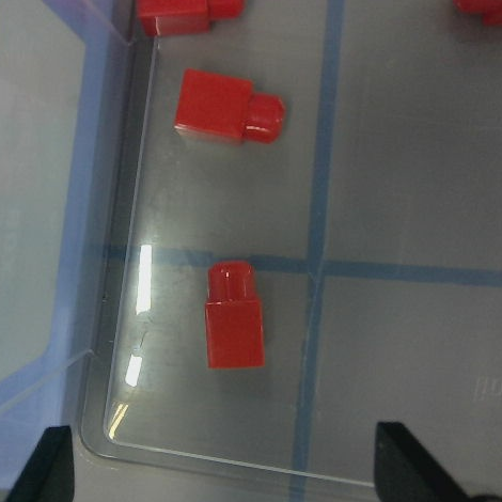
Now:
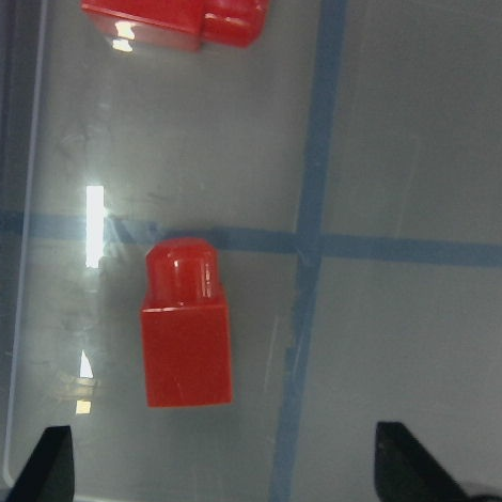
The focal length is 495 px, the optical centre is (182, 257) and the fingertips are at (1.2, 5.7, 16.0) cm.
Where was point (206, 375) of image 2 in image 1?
[246, 346]
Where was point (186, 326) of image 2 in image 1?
[233, 314]
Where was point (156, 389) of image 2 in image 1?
[214, 355]
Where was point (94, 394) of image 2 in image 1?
[169, 368]
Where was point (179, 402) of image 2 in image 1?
[229, 364]
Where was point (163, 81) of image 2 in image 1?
[218, 163]
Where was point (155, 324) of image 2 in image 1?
[213, 312]
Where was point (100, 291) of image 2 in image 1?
[175, 297]
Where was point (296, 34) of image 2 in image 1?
[301, 134]
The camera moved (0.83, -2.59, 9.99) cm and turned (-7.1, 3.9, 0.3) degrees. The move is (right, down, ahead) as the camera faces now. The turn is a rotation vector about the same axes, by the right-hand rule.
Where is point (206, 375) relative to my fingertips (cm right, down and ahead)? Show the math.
Same point in image 1: (246, 346)
Lens distortion: small
With the camera's turn undone = (246, 346) rotated by (7.1, -3.9, -0.3) degrees = (212, 283)
Shift in y = 283 - 375 = -92 px
Pixels from centre = 283 - 257 = 26 px
Depth = (focal length * move down - pixels from centre * move ahead) / shift = (495 * (-2.59) - 26 * 9.99) / (-92) = (-1282.05 - 259.74) / (-92) = -1541.79 / (-92) = 16.8 cm
Right of the camera = (x - centre x) * depth / focal length = (206 - 182) * 16.8 / 495 = 0.8 cm
Down from the camera = (y - centre y) * depth / focal length = (375 - 257) * 16.8 / 495 = 4.0 cm
Offset = (right, down, depth) - fingertips = (0.8, 4.0, 16.8) - (1.2, 5.7, 16.0) = (-0.4, -1.7, 0.8) cm
Between the fingers? maybe
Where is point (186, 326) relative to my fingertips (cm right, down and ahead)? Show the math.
Same point in image 1: (233, 314)
Lens distortion: small
With the camera's turn undone = (233, 314) rotated by (7.1, -3.9, -0.3) degrees = (199, 252)
Shift in y = 252 - 326 = -74 px
Pixels from centre = 252 - 257 = -5 px
Depth = (focal length * move down - pixels from centre * move ahead) / shift = (495 * (-2.59) - (-5) * 9.99) / (-74) = (-1282.05 - (-49.95)) / (-74) = -1232.1 / (-74) = 16.6 cm
Right of the camera = (x - centre x) * depth / focal length = (186 - 182) * 16.6 / 495 = 0.1 cm
Down from the camera = (y - centre y) * depth / focal length = (326 - 257) * 16.6 / 495 = 2.3 cm
Offset = (right, down, depth) - fingertips = (0.1, 2.3, 16.6) - (1.2, 5.7, 16.0) = (-1.1, -3.4, 0.6) cm
Between the fingers? no
